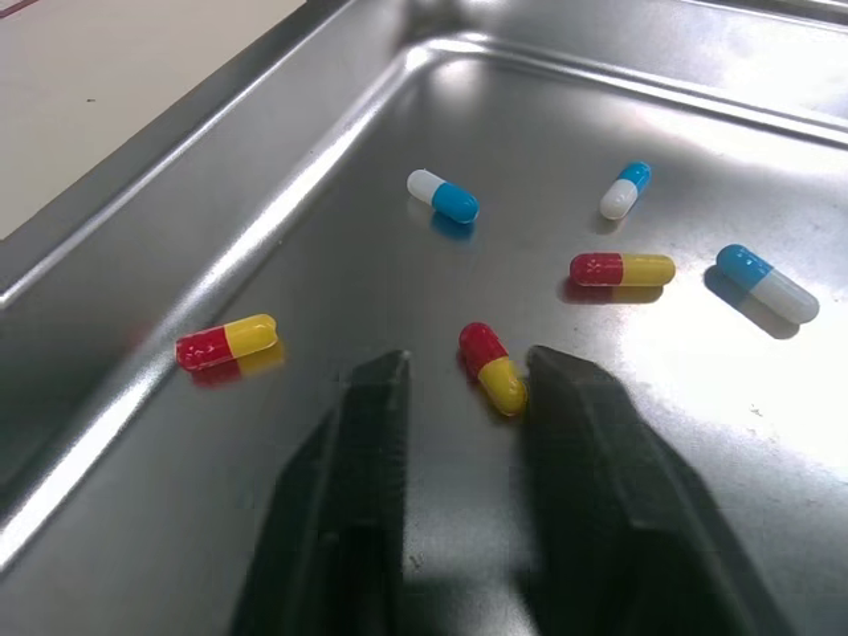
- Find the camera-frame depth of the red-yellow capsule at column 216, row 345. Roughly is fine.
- I'd estimate 4 in.
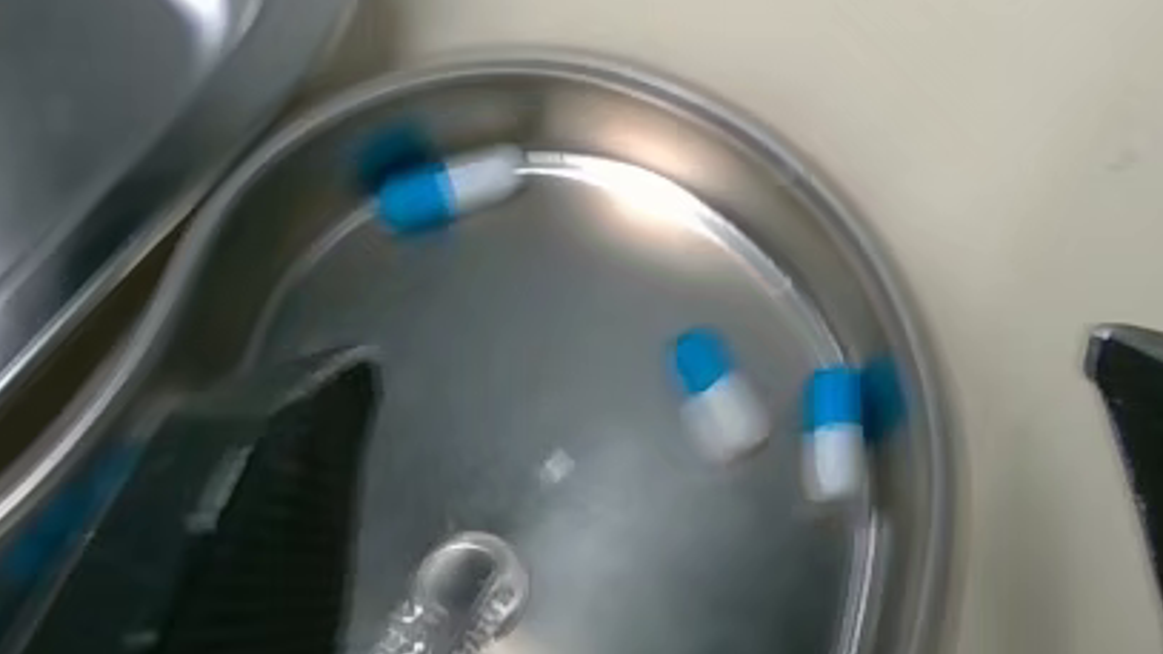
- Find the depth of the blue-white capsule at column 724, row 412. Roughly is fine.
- I'd estimate 6 in.
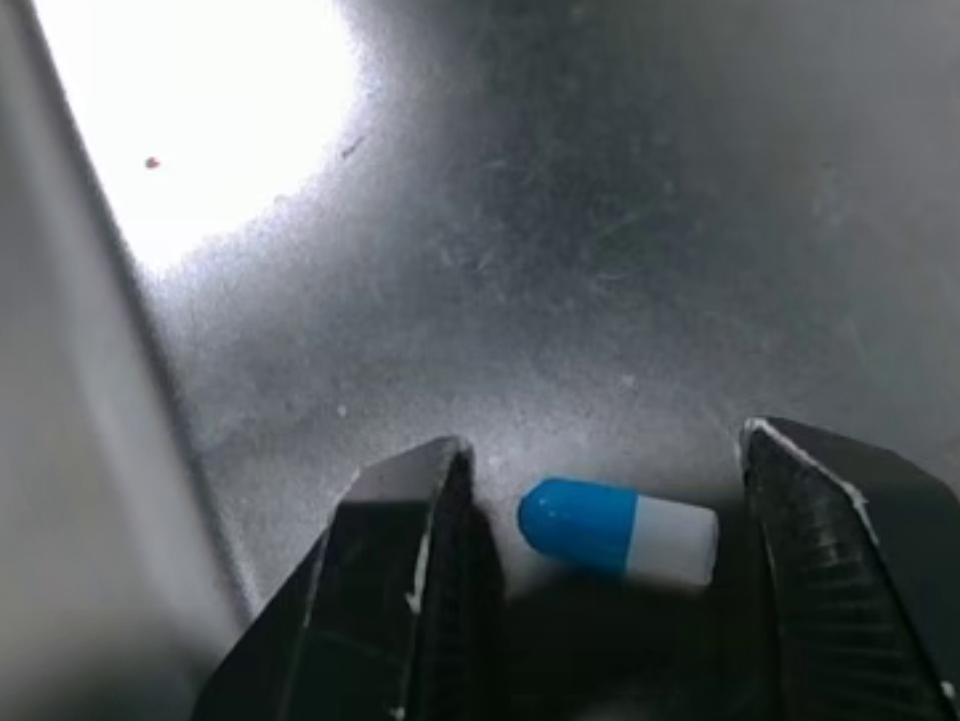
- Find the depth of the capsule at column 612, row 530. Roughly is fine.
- I'd estimate 4 in.
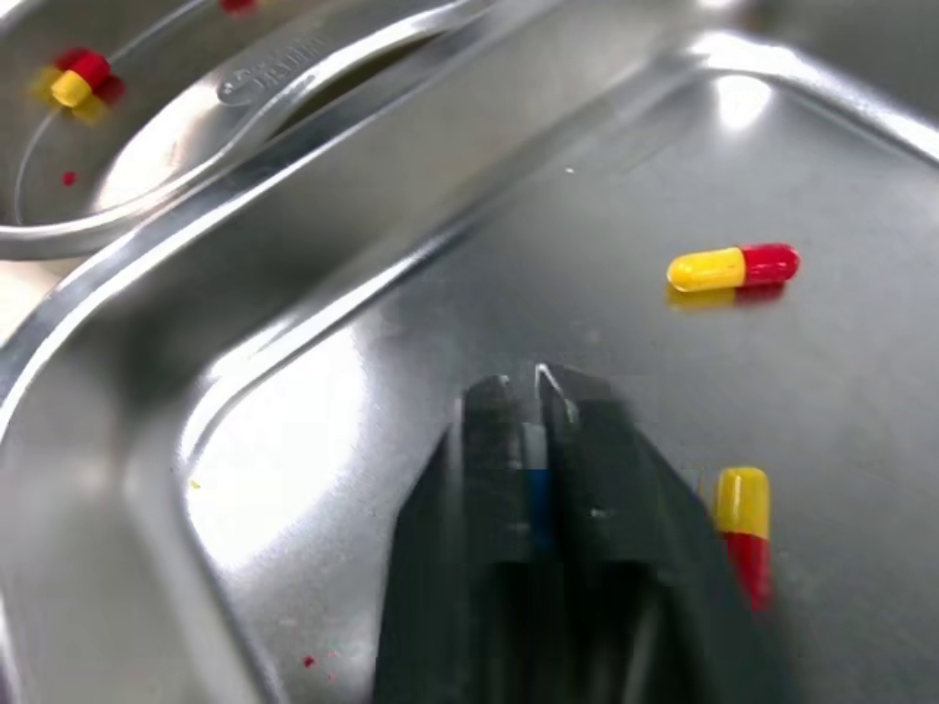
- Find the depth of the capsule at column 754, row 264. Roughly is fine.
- I'd estimate 4 in.
